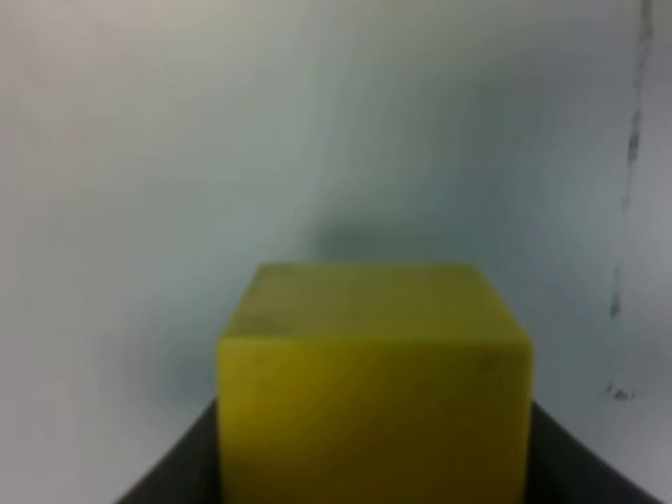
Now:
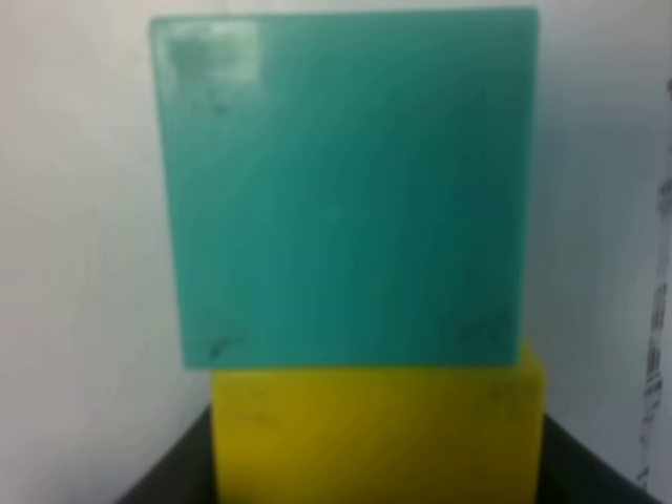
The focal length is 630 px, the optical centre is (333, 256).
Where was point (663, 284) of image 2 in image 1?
out of view
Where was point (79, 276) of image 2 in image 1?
out of view
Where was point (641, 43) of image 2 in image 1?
out of view
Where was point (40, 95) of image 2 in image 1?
out of view
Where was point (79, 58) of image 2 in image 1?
out of view
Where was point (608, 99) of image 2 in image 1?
out of view
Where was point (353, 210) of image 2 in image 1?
out of view
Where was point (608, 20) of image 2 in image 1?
out of view
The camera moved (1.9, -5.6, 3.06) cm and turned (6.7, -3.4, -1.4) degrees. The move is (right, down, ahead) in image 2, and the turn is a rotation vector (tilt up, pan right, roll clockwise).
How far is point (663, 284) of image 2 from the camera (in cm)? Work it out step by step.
Same point in image 1: out of view, so can't triangulate
Depth by eye ≈ 11.6 cm
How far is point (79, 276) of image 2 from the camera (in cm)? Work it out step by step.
Same point in image 1: out of view, so can't triangulate
Depth by eye ≈ 11.1 cm
